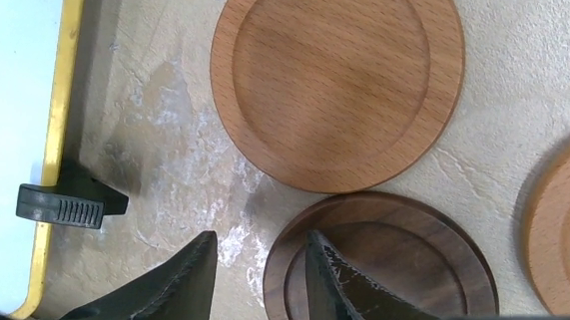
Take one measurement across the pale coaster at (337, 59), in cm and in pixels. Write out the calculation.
Actual span ≈ 8.9 cm
Opposite edges: (211, 62), (463, 62)
Span in the image = 463 - 211 = 252 px
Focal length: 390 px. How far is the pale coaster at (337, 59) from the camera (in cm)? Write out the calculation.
Depth = focal length * actual span / span in the image = 390 * 8.9 / 252 = 13.8 cm
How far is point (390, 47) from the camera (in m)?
0.128
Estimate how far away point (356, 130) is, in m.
0.138
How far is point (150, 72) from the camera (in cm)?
16.4
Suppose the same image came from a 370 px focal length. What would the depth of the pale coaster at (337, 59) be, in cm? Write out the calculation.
Depth = focal length * actual span / span in the image = 370 * 8.9 / 252 = 13.1 cm
